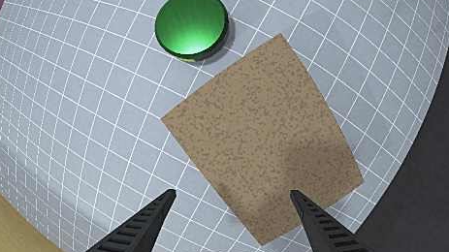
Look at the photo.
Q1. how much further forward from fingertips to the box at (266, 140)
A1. about 10.0 centimetres

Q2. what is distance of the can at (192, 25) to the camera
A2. about 20.4 centimetres

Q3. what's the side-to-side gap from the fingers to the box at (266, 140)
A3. right: 3.5 centimetres

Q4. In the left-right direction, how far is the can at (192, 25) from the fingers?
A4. left: 4.5 centimetres

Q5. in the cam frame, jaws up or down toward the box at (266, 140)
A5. up

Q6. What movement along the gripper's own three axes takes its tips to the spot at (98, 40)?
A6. left: 19.3 centimetres, up: 15.1 centimetres and forward: 14.8 centimetres

